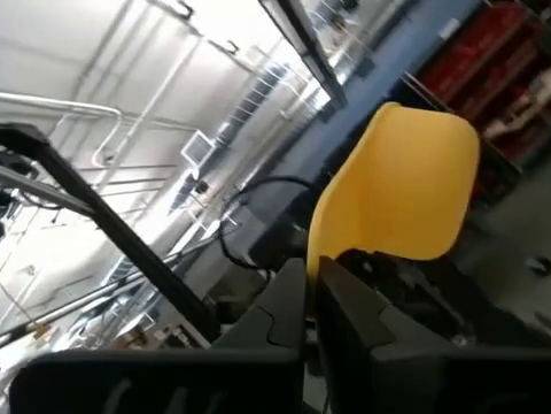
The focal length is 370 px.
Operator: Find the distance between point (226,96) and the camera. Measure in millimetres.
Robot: 4102
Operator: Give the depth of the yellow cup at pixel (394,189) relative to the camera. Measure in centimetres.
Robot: 12.8
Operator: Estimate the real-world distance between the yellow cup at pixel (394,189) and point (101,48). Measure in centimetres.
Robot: 294.1
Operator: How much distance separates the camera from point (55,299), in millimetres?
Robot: 3822
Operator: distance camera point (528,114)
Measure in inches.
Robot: 104.6
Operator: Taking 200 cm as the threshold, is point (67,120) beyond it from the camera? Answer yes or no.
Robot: yes
